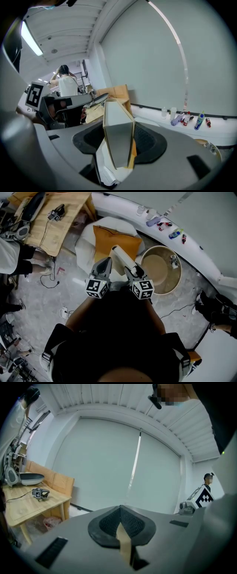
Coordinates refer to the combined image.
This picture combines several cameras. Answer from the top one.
- I'm trying to figure out if the book at (x=119, y=126) or the point at (x=93, y=49) is closer to the camera. Which?
- the book at (x=119, y=126)
- Order the point at (x=153, y=62) and the point at (x=129, y=131) by distance to the camera: which is closest?
- the point at (x=129, y=131)
- Does the gap between the lens and the point at (x=140, y=70) exceed 200 centimetres?
- no
